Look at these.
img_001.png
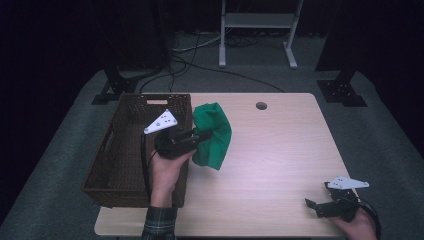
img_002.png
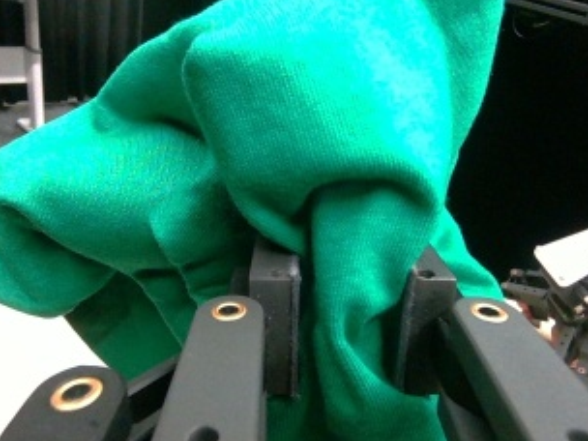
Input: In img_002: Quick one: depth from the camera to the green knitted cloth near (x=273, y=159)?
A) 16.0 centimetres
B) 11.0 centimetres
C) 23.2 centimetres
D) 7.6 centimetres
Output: D
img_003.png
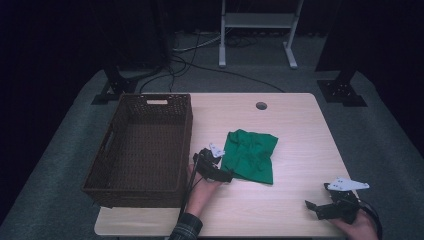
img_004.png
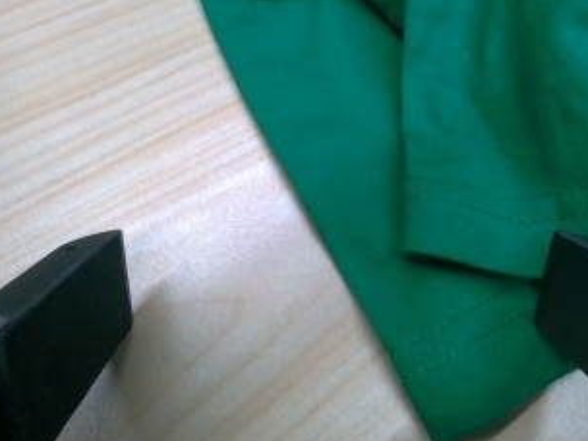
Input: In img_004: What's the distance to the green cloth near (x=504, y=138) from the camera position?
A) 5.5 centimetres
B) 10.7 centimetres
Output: B
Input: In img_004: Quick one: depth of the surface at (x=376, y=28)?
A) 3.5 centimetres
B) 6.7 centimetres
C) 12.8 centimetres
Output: C
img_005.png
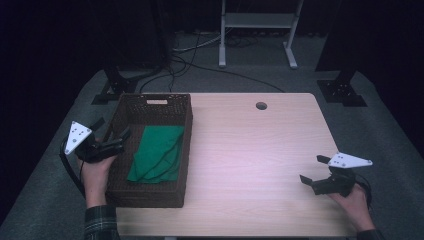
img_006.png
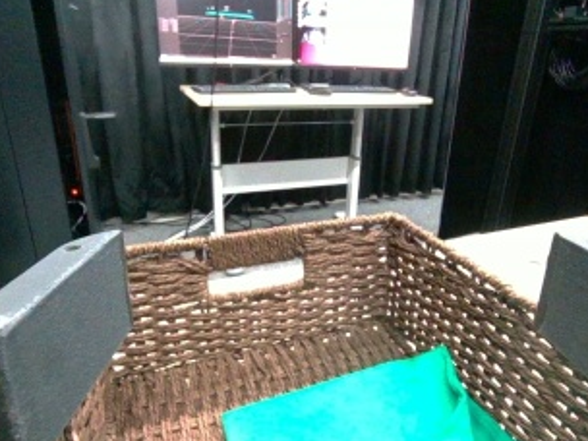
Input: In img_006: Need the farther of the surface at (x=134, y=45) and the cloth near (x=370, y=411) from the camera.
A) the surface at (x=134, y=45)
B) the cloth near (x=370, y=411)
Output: A
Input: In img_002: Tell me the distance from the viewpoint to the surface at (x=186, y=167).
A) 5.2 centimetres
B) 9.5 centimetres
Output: B
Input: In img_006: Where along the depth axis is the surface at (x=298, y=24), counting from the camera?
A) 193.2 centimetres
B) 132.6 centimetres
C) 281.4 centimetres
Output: A
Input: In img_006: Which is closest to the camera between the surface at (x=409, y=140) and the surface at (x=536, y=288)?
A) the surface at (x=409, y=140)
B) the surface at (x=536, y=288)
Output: B
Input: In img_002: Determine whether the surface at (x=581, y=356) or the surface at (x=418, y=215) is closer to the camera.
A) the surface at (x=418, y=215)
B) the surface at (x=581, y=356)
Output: A
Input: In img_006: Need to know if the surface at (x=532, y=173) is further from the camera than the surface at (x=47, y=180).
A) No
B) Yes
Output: B
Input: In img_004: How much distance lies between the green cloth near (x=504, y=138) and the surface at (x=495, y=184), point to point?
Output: 1.5 centimetres.
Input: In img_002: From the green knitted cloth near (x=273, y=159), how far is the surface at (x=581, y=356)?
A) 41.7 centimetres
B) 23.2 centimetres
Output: A
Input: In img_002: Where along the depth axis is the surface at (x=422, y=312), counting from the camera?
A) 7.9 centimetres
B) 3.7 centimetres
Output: A
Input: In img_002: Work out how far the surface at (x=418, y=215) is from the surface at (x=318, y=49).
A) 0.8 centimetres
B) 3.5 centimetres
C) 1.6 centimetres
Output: B
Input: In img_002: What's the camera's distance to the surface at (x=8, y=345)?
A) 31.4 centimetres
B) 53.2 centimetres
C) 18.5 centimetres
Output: A
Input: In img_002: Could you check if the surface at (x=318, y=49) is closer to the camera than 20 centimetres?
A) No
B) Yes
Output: B
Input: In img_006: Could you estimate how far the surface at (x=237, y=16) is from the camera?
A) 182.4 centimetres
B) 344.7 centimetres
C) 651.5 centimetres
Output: A
